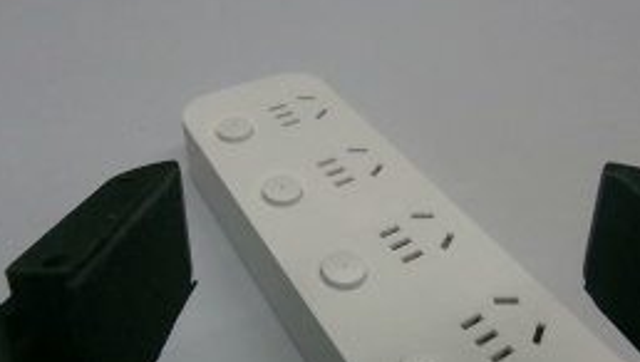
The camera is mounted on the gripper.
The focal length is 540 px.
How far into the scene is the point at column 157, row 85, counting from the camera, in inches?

Somewhere near 12.2 in.

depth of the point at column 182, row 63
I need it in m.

Roughly 0.329 m from the viewpoint.

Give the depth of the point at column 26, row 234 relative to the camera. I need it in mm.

It's 224 mm away.

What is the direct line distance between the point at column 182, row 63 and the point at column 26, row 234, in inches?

They're about 5.7 in apart.

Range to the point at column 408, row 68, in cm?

The point at column 408, row 68 sits about 32.6 cm away.

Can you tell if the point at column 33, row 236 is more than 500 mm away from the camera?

no

